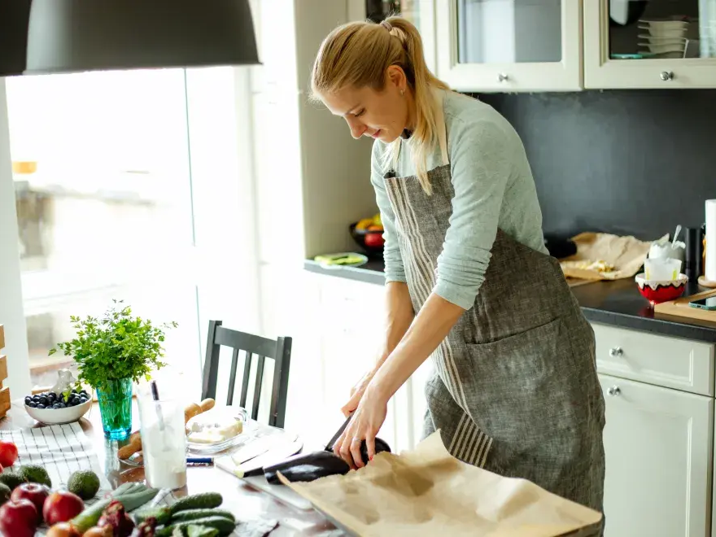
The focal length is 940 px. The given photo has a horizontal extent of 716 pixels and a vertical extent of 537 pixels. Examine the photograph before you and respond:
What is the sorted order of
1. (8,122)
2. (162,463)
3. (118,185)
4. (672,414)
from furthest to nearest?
(118,185) → (8,122) → (672,414) → (162,463)

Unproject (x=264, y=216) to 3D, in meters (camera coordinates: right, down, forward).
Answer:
(-0.36, -0.20, 3.62)

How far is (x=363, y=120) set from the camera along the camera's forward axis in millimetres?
1821

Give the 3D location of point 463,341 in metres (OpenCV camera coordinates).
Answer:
(0.21, 0.15, 1.91)

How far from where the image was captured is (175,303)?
3636mm

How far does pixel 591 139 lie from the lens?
3.07m

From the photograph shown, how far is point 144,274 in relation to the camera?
3500mm

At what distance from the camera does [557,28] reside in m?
2.68

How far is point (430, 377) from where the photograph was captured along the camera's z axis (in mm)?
2083

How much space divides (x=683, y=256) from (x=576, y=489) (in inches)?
46.5

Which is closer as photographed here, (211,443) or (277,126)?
(211,443)

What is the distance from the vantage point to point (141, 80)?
344 centimetres

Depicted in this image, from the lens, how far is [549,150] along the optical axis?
3.20 metres

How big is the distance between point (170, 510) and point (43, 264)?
1.96 metres

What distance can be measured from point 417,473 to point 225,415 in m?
0.59

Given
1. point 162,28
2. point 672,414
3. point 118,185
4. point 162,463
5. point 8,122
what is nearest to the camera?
point 162,28

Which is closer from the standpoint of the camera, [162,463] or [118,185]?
[162,463]

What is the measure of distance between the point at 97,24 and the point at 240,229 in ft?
7.86

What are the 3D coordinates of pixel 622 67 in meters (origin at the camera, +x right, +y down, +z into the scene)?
(0.72, -0.55, 2.56)

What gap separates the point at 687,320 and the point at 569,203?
927 millimetres

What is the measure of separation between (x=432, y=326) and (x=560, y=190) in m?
1.63

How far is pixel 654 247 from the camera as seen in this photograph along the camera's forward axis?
2785 millimetres

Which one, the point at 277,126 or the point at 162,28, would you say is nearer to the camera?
the point at 162,28
